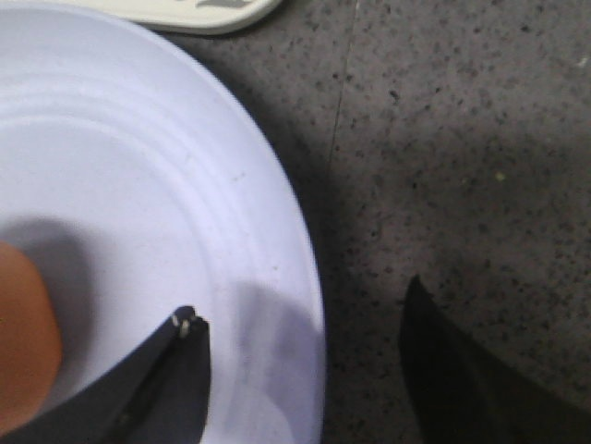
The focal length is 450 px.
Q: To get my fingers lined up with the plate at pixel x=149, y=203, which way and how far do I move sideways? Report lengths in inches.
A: 2.1 in left
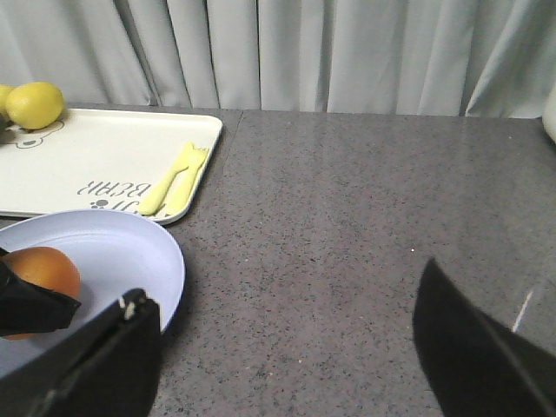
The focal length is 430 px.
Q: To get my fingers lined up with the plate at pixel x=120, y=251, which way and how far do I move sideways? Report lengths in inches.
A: 6.4 in left
